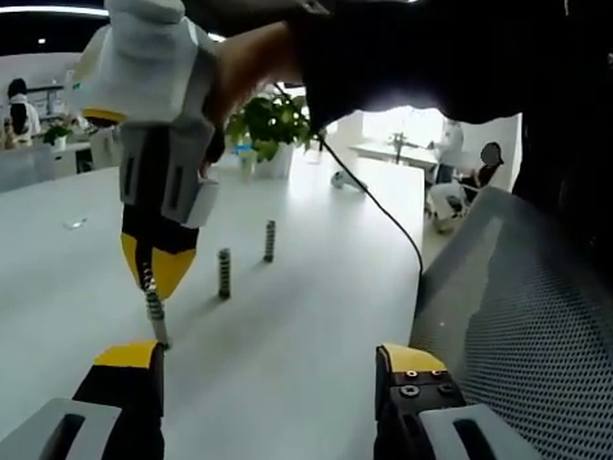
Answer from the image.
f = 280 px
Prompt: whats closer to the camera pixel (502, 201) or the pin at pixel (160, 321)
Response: the pin at pixel (160, 321)

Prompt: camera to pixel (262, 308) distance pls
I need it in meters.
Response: 0.289m

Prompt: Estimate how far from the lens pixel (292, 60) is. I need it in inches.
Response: 7.2in

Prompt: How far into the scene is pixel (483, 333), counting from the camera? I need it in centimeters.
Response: 20.2cm

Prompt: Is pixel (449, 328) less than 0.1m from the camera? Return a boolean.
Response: false

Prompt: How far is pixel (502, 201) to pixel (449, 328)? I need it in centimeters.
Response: 17.5cm

